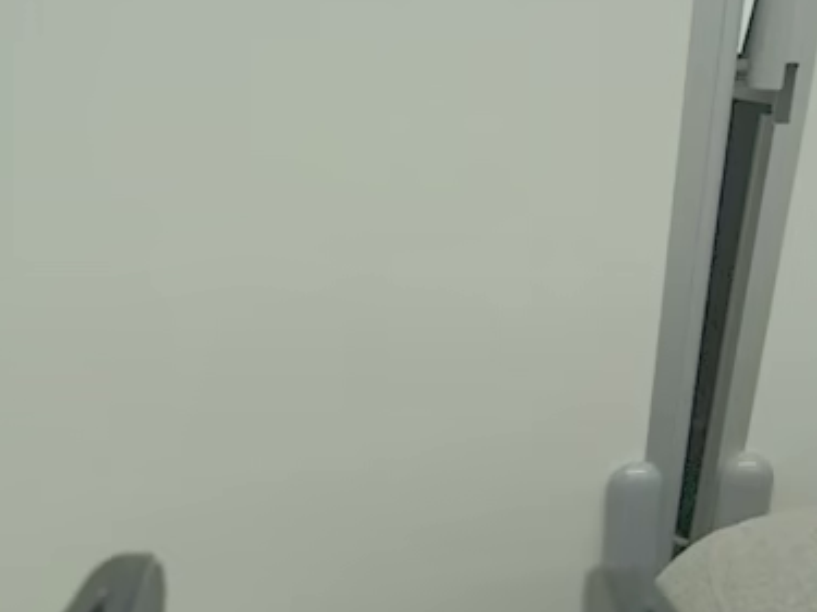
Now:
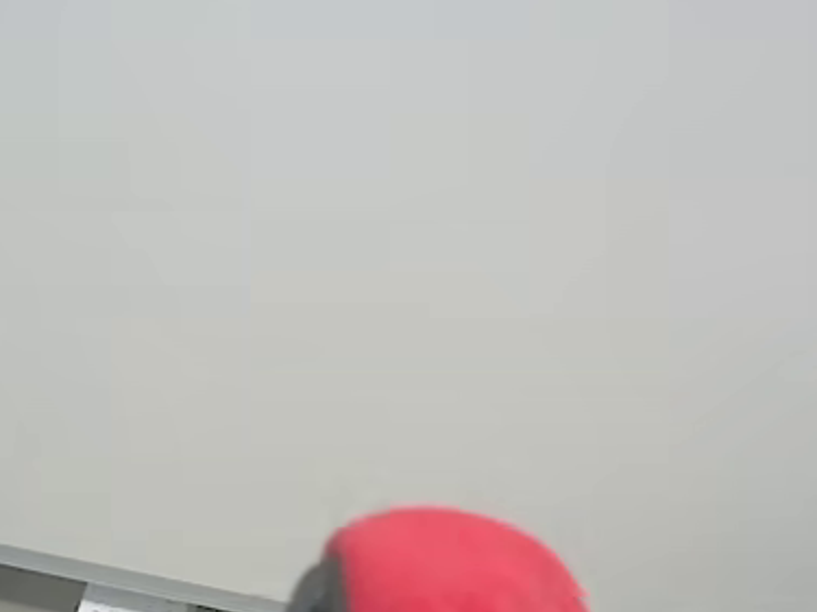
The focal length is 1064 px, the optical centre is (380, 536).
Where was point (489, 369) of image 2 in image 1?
[10, 424]
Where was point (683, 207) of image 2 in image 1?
[137, 254]
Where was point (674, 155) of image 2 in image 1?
[117, 211]
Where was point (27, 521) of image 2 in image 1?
out of view
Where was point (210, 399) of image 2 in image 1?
out of view
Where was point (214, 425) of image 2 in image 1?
out of view
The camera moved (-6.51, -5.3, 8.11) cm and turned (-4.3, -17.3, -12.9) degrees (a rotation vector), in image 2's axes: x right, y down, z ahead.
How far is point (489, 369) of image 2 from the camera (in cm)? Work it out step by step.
Match in image 1: (10, 424)
Lens distortion: small
Corrected for the turn = (10, 424) rotated by (4.3, 17.3, 12.9) degrees = (382, 309)
Shift in x = 382 - 489 = -107 px
Pixels from centre = 382 - 380 = 2 px
Depth = (focal length * move right - pixels from centre * move ahead) / shift = (1064 * (-6.51) - 2 * 8.11) / (-107) = (-6926.64 - 16.22) / (-107) = -6942.86 / (-107) = 64.9 cm
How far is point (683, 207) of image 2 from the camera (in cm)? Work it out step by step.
Match in image 1: (137, 254)
Lens distortion: small
Corrected for the turn = (137, 254) rotated by (4.3, 17.3, 12.9) degrees = (537, 160)
Shift in x = 537 - 683 = -146 px
Pixels from centre = 537 - 380 = 157 px
Depth = (focal length * move right - pixels from centre * move ahead) / shift = (1064 * (-6.51) - 157 * 8.11) / (-146) = (-6926.64 - 1273.27) / (-146) = -8199.91 / (-146) = 56.2 cm
